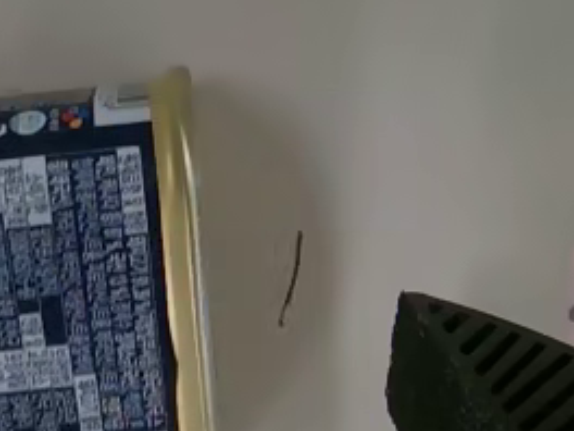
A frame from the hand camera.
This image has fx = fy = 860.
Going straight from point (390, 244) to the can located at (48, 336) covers 9.3 cm.
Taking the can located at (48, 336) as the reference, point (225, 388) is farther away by 6.7 cm.
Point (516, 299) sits 21.3 cm from the camera.
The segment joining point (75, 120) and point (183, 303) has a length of 3.3 cm.
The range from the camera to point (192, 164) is 13.5 cm.
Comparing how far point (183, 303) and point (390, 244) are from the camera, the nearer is point (183, 303).
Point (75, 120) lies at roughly 13.3 cm from the camera.
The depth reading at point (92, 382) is 13.7 cm.
